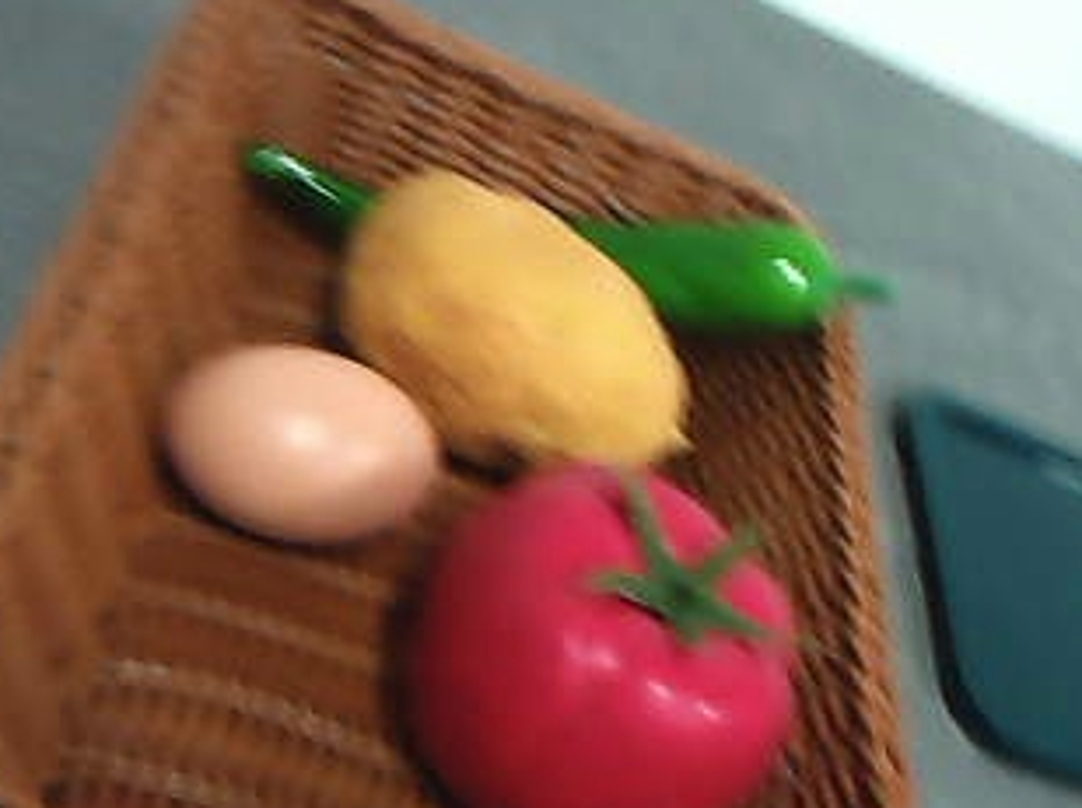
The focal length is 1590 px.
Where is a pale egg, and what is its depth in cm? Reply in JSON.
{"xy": [299, 442], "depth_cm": 33.7}
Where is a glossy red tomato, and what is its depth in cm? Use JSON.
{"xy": [597, 666], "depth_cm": 29.9}
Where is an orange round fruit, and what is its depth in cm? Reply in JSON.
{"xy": [509, 316], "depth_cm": 37.3}
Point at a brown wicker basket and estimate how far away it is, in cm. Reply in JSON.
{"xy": [12, 736], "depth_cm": 27.7}
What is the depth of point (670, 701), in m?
0.301
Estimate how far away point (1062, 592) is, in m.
0.530
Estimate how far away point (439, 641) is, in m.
0.314
